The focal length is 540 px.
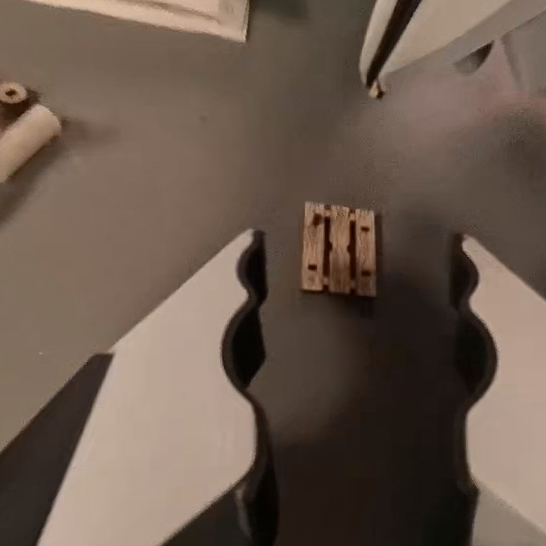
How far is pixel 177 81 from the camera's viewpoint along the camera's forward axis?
0.218 m

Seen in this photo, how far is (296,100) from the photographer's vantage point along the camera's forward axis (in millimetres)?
221

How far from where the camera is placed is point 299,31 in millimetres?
241

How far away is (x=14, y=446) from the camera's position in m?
0.083

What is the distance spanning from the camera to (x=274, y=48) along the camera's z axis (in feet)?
0.769

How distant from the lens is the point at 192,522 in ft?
0.222

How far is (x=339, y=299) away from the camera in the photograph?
0.178m

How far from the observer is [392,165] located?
210mm
